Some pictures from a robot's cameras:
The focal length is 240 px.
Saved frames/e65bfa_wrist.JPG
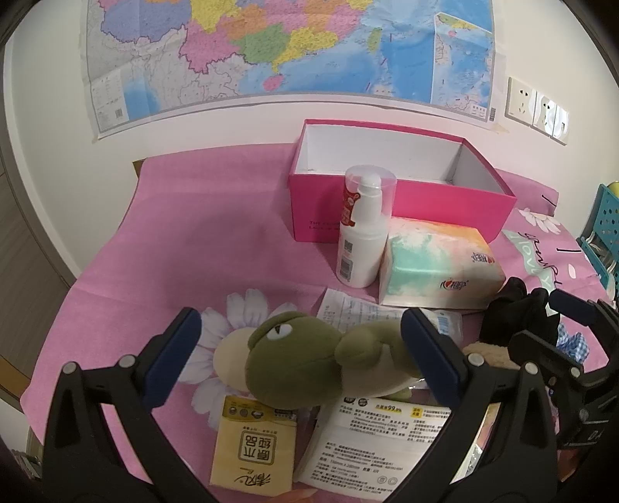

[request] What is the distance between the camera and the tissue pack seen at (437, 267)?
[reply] Approximately 17.7 cm
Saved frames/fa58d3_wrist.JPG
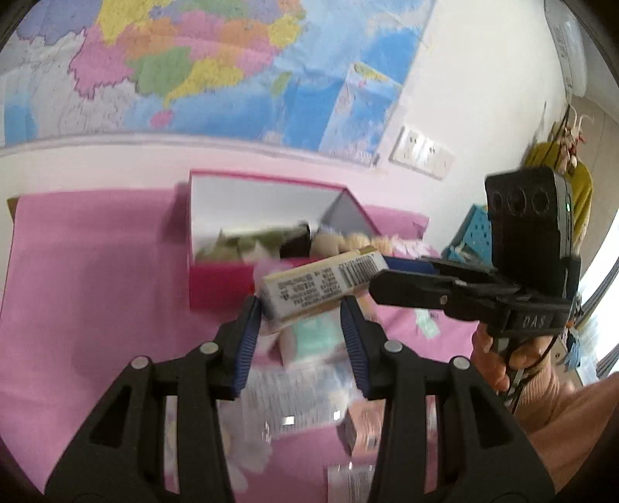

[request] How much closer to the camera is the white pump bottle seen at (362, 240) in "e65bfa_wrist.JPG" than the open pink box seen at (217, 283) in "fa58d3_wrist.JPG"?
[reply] 4.0 cm
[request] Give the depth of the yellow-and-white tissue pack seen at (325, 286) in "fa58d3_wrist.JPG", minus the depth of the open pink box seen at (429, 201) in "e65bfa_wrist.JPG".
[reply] -10.4 cm
